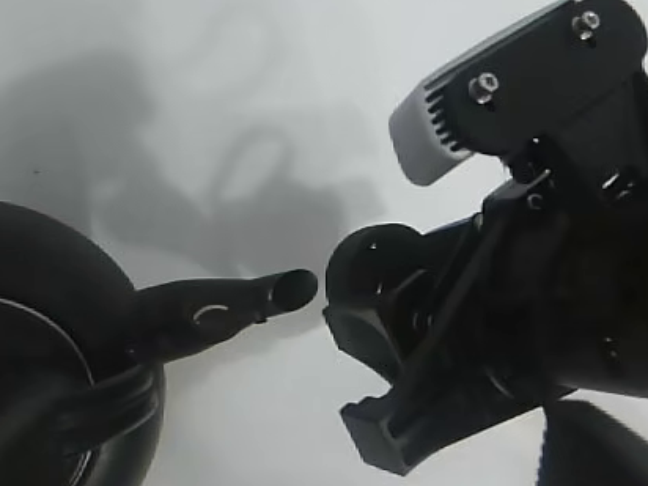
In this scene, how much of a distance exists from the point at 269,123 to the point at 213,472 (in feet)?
0.53

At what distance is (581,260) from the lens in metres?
0.20

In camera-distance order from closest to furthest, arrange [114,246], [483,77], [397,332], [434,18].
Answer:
[483,77] → [397,332] → [114,246] → [434,18]

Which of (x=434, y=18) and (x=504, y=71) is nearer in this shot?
(x=504, y=71)

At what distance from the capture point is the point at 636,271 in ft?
0.60

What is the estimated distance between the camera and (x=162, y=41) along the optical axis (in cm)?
34.7

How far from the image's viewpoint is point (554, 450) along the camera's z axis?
4.52 inches

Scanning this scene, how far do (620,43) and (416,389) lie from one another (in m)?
0.10

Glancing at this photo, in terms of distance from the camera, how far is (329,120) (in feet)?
1.25

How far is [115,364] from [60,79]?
141 millimetres

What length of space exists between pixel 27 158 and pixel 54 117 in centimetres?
2.1

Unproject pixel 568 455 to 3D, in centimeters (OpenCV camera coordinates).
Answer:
(3.4, 3.0, 11.0)

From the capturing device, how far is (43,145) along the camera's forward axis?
0.32 meters

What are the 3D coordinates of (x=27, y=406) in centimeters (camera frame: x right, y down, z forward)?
(-4.3, 2.4, 11.3)

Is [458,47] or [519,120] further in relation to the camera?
[458,47]

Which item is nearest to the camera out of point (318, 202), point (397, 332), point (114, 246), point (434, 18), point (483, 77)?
point (483, 77)

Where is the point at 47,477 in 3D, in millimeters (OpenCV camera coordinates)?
(-40, 34, 110)

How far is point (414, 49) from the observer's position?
40.4 centimetres

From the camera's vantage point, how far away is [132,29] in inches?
13.43

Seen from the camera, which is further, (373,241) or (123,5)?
(123,5)

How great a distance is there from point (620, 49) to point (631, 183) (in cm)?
3.3

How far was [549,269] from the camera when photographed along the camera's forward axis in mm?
200

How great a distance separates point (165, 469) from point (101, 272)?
115mm
